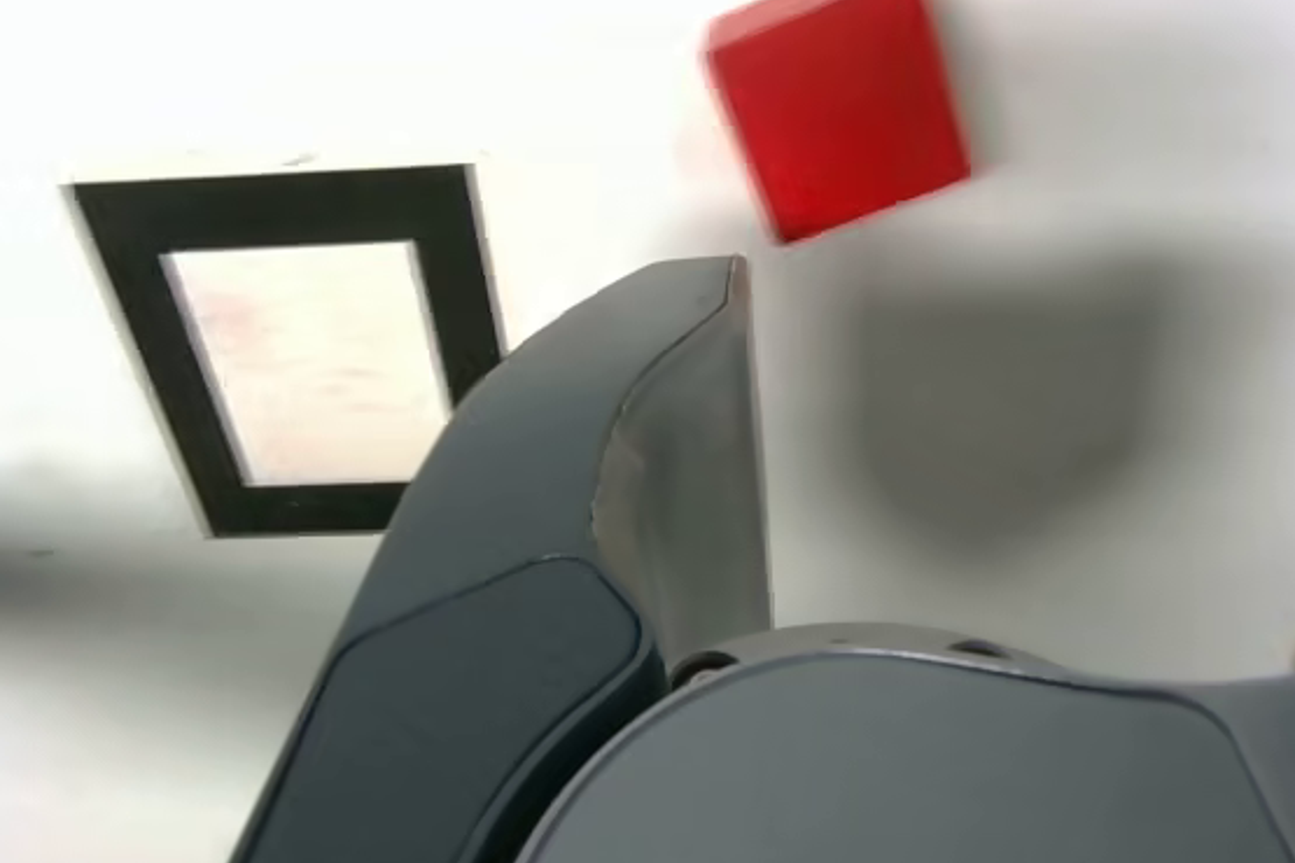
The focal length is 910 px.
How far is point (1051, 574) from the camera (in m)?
0.264
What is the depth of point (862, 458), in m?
0.246
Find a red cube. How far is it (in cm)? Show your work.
Position in the image: (831, 82)
Opposite edges: (736, 134), (942, 58)
Span in pixels = √((942 − 736)² + (134 − 58)²) = 220 px
Physical span ≈ 3.9 cm
Distance from the camera = focal length × physical span / span in pixels = 910 × 3.9 / 220 = 16.1 cm
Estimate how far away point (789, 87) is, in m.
0.163
